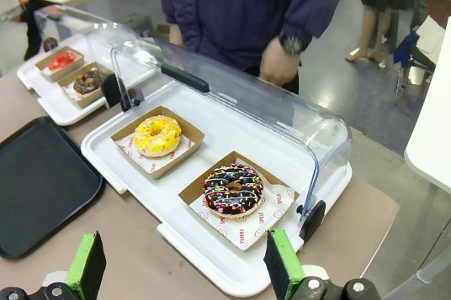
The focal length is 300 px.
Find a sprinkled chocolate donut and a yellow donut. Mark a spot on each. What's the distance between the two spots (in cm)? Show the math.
Sprinkled chocolate donut: at (234, 186), depth: about 46.1 cm
Yellow donut: at (157, 136), depth: about 56.4 cm
Offset across the image: about 15.5 cm
Depth offset = 56.4 - 46.1 = 10.3 cm
Straight-line distance = sqrt(offset across the image^2 + depth offset^2) = sqrt(15.5^2 + 10.3^2) = 18.6 cm
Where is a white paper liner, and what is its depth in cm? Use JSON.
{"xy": [243, 230], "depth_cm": 43.2}
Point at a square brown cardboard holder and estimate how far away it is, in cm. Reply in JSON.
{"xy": [191, 132], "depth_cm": 58.2}
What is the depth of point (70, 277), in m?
0.093
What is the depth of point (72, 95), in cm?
73.4
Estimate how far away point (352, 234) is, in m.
0.421
